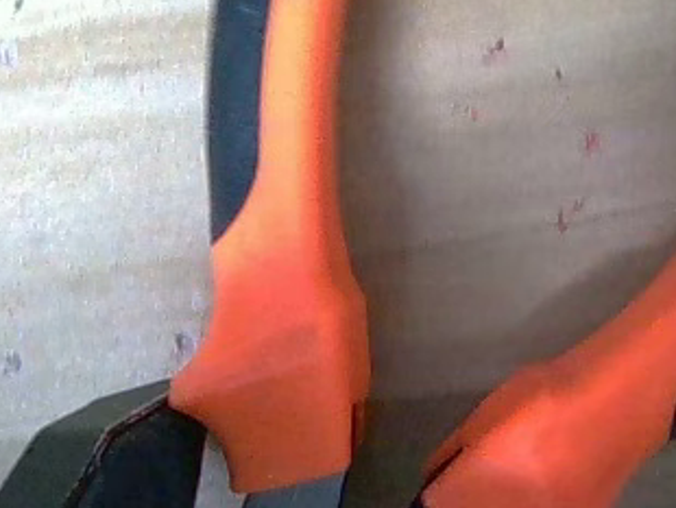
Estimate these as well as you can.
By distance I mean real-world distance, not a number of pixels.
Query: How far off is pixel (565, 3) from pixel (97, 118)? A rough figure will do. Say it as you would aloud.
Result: six centimetres
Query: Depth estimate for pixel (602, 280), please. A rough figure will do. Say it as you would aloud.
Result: ten centimetres
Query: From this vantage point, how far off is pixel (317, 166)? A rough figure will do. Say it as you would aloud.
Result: eight centimetres
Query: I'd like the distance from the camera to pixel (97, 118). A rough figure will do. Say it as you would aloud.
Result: eleven centimetres
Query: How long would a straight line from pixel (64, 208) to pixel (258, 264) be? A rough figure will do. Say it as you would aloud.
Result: three centimetres
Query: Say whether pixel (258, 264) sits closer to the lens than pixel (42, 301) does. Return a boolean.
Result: true
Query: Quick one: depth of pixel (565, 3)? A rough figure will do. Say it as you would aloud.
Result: ten centimetres
